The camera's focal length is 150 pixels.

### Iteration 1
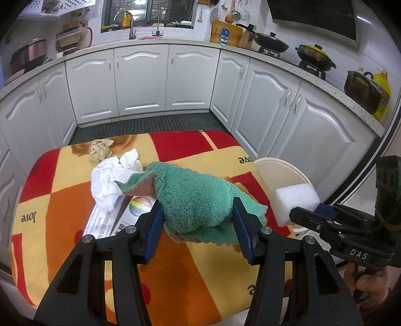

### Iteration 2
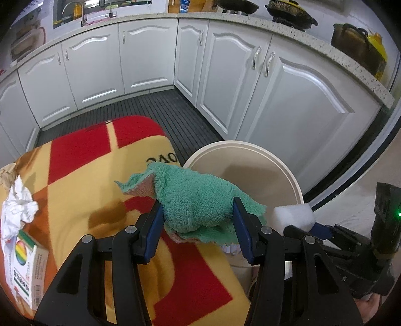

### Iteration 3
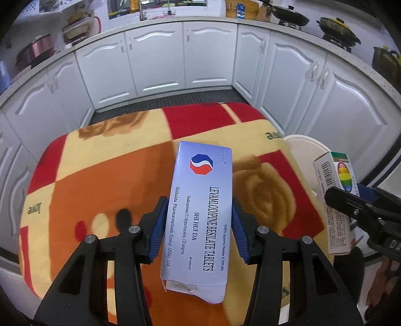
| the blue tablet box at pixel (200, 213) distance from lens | 3.9 in |
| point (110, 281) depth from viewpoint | 4.9 in |
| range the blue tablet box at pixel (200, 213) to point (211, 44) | 54.5 in |
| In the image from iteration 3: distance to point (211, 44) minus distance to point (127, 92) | -7.0 in |
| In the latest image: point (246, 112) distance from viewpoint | 12.4 in |
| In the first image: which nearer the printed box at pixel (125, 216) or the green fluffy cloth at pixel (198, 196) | the green fluffy cloth |
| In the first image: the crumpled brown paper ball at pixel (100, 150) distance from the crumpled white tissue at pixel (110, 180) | 3.1 in |
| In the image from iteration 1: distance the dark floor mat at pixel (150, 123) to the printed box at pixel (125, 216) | 50.3 in |
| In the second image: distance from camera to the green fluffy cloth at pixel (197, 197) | 4.1 in |
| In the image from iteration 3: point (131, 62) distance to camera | 38.6 in |
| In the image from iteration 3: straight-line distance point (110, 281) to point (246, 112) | 15.1 in |
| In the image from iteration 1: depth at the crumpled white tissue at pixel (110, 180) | 8.8 in |
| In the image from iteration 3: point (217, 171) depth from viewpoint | 4.5 in |
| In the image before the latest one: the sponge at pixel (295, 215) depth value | 6.0 in |
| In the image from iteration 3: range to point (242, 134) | 10.6 in |
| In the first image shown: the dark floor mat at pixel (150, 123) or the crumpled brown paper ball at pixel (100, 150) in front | the crumpled brown paper ball |
